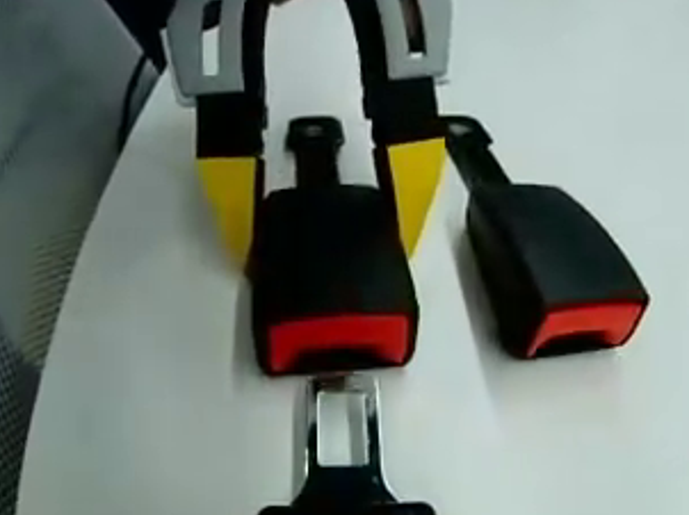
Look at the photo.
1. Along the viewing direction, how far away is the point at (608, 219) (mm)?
Its depth is about 224mm.
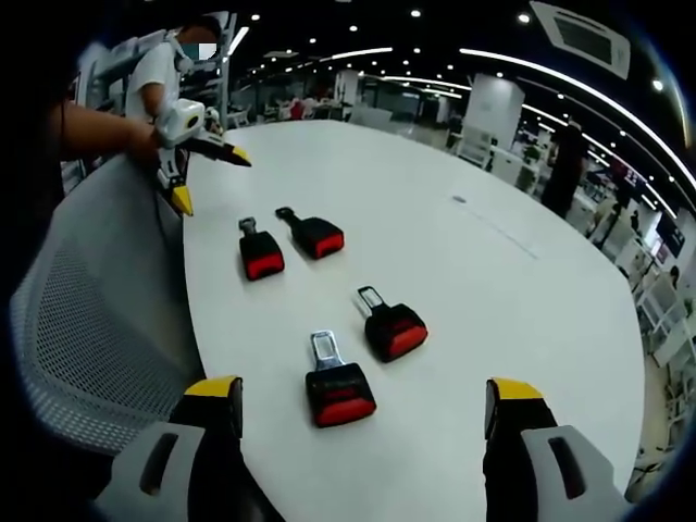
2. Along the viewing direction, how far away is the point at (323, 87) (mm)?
Its depth is about 4291mm.
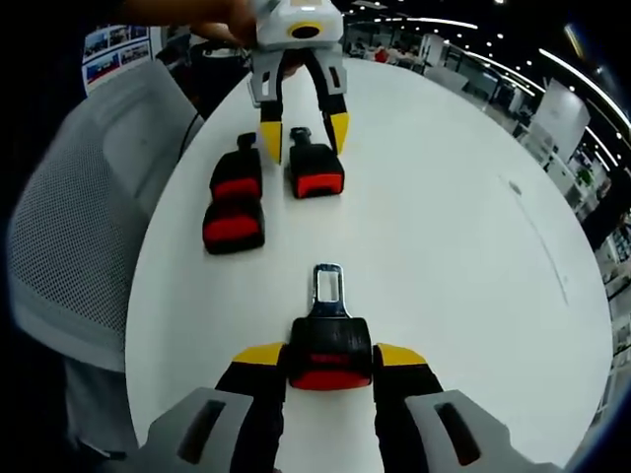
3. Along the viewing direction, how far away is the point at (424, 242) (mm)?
Its depth is about 195mm.
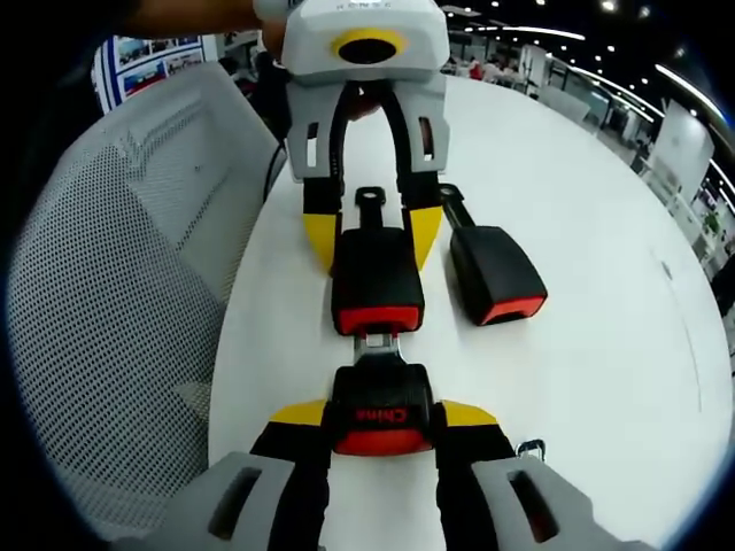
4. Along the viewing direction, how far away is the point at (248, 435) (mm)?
Its depth is about 113mm.
